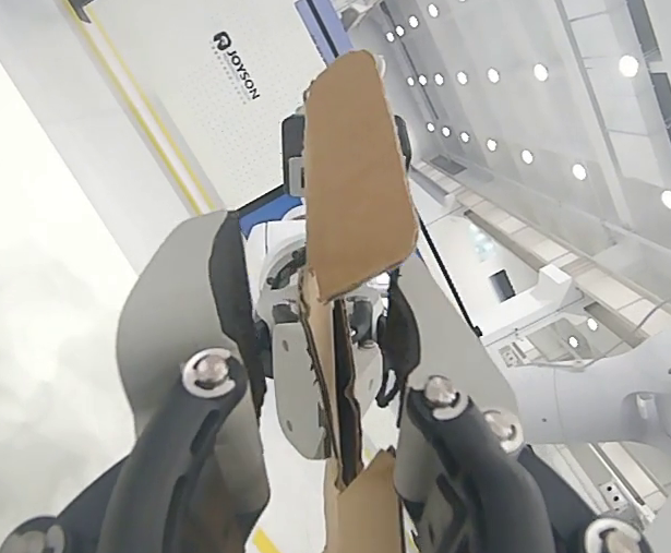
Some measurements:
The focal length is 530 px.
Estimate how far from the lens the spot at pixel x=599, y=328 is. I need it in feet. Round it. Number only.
22
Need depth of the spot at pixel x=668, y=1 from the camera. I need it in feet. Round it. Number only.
15
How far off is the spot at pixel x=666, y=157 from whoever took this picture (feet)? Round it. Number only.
18
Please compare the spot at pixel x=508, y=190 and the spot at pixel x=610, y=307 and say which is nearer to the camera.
spot at pixel x=610, y=307
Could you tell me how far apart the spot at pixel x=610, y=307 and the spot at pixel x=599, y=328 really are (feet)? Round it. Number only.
2
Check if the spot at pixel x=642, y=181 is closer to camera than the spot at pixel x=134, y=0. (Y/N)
N
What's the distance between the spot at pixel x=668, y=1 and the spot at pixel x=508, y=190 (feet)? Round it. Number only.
12
